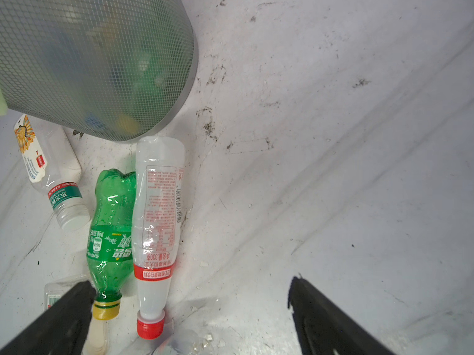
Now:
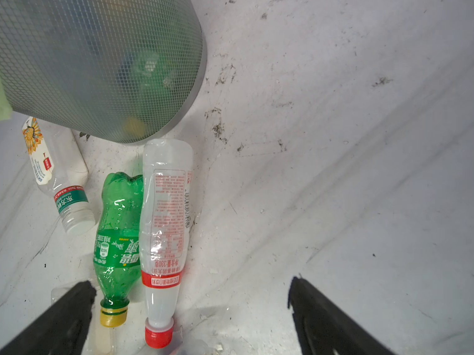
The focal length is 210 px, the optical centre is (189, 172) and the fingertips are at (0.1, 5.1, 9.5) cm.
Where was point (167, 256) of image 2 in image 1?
[159, 250]
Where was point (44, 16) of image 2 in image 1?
[40, 17]
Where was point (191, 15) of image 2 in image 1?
[182, 17]
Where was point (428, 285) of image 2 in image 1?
[401, 272]
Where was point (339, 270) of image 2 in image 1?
[321, 260]
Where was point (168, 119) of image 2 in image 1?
[161, 118]
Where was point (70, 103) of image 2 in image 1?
[64, 101]
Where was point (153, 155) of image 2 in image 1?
[146, 152]
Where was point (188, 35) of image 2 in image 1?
[179, 37]
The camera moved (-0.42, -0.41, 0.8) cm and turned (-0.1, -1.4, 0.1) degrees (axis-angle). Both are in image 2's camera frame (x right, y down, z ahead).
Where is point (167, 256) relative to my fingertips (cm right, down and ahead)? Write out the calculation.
Match in image 1: (159, 250)
Lens distortion: small
Without the rotation = (159, 250) rotated by (0.1, 1.4, -0.1) degrees = (164, 249)
Disparity in y = 249 - 256 = -7 px, too small to triangulate
Depth by eye ≈ 21.3 cm
Right of the camera ≈ -2.2 cm
Down from the camera ≈ 8.0 cm
Offset = (right, down, depth) - fingertips = (-2.2, 8.0, 21.3) - (0.1, 5.1, 9.5) = (-2.3, 2.9, 11.8) cm
Between the fingers? no
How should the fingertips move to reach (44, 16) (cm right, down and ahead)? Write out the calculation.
Match in image 1: (40, 17)
Lens distortion: small
Without the rotation = (40, 17) rotated by (0.1, 1.4, -0.1) degrees = (47, 19)
Disparity in x = 47 - 44 = 3 px, too small to triangulate
Depth by eye ≈ 12.9 cm
Right of the camera ≈ -8.9 cm
Down from the camera ≈ -9.0 cm
Offset = (right, down, depth) - fingertips = (-8.9, -9.0, 12.9) - (0.1, 5.1, 9.5) = (-9.0, -14.1, 3.4) cm
Between the fingers? no
